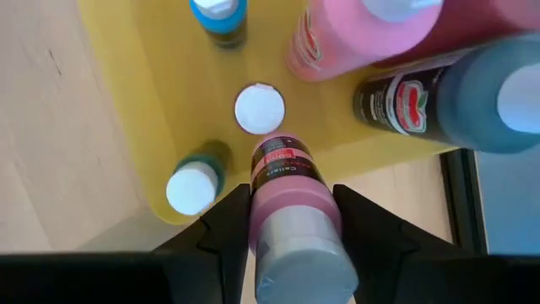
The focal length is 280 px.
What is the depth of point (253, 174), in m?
0.12
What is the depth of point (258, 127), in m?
0.15
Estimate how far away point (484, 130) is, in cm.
11.7
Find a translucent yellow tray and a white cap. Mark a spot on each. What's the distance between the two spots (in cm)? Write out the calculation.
Translucent yellow tray: pixel (175, 79), depth ≈ 23.9 cm
White cap: pixel (259, 106), depth ≈ 14.7 cm
Gap across the image ≈ 8.6 cm
Depth gap = 23.9 − 14.7 = 9.2 cm
Straight-line distance = √(gap across the image² + depth gap²) = √(8.6² + 9.2²) = 12.6 cm
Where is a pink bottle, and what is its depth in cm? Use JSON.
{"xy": [353, 33], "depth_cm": 10.8}
